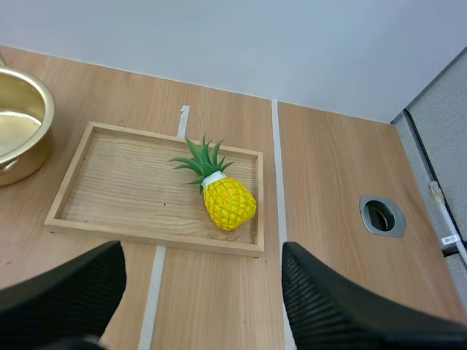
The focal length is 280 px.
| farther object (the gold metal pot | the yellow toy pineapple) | the gold metal pot |
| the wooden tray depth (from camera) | 38 cm |
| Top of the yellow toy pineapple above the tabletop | 7 cm |
